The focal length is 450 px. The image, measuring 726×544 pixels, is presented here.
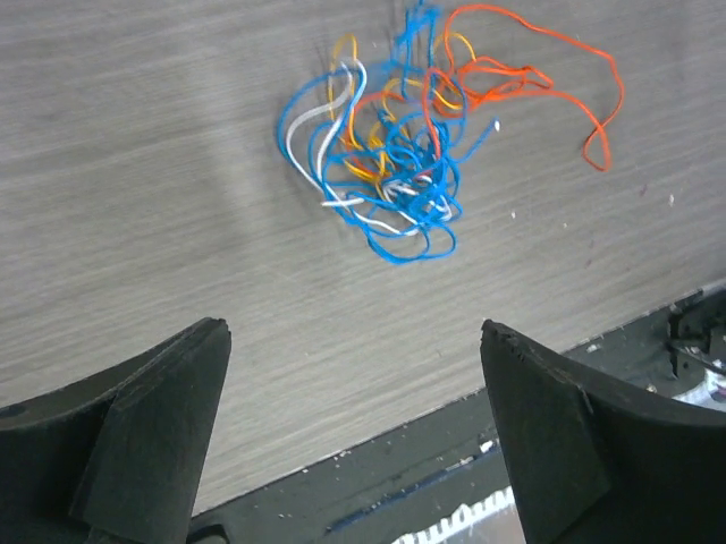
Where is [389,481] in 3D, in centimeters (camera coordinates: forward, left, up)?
(33.5, -1.9, -15.6)

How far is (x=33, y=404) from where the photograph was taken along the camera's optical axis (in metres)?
0.078

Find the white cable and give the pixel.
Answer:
[292,138]

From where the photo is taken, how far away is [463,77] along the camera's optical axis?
0.271 meters

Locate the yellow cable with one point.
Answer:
[352, 119]

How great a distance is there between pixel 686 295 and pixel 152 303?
44.0cm

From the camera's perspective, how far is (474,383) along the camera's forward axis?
339 millimetres

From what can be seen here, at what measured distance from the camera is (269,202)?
250mm

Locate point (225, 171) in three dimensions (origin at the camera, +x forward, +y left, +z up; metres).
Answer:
(0.238, 0.074, 0.055)

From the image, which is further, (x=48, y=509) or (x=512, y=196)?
(x=512, y=196)

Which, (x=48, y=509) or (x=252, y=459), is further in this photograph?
(x=252, y=459)

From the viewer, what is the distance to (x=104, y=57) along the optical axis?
206 millimetres

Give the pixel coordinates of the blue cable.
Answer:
(414,170)

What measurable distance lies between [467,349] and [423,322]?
1.82 inches

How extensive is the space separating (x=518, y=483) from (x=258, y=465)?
222 millimetres

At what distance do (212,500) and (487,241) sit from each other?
25.1cm

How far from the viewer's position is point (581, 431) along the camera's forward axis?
0.082 metres

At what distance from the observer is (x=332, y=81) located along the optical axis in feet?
0.804

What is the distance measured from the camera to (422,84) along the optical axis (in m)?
0.263

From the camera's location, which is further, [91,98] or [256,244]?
[256,244]
